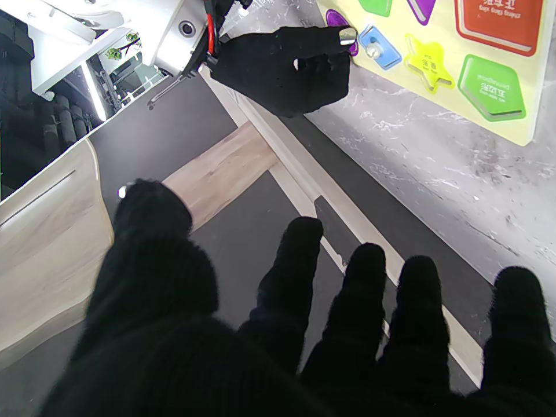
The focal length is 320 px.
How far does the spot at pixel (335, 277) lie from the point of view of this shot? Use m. 0.565 metres.
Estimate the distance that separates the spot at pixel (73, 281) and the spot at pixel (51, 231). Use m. 0.209 metres.
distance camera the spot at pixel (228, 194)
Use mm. 760 millimetres.
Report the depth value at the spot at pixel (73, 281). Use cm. 75.3 centimetres.
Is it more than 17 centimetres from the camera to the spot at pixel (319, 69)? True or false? True.
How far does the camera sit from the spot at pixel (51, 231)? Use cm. 87.7 centimetres.
